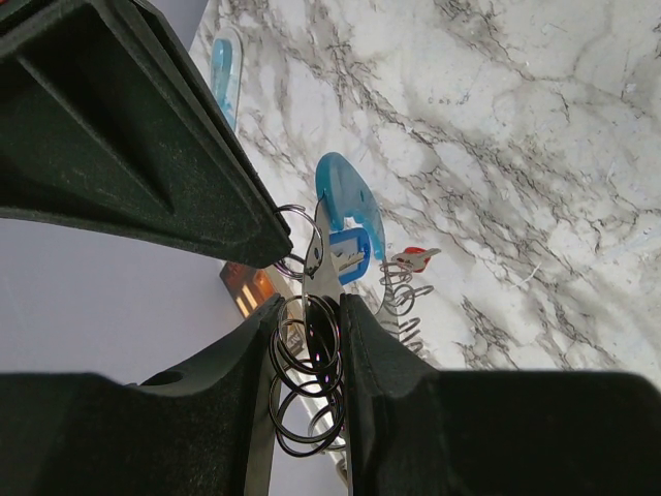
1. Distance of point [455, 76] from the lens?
39.1 cm.
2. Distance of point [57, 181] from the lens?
11.1 cm.
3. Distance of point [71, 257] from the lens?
59.7 cm.
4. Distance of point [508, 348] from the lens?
41.6 cm.
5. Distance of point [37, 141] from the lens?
10.5 cm.
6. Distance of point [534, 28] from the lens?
34.0 cm.
